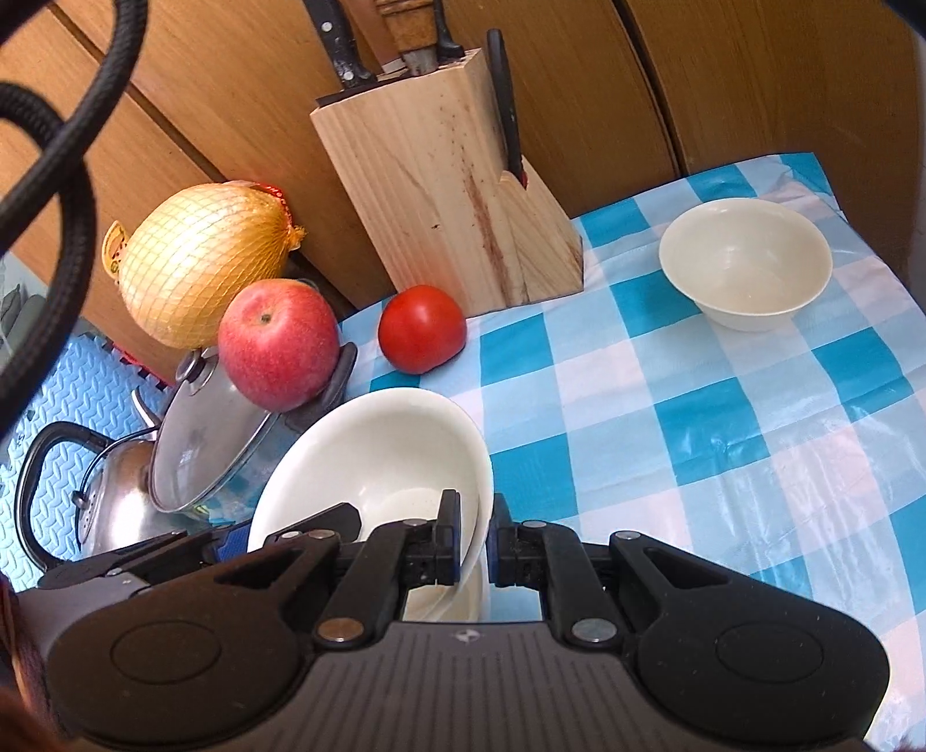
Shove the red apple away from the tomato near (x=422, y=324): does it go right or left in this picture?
left
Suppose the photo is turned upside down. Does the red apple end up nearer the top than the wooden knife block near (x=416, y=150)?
yes
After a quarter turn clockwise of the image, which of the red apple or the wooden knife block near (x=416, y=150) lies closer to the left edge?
the red apple
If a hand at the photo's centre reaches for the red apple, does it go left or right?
left
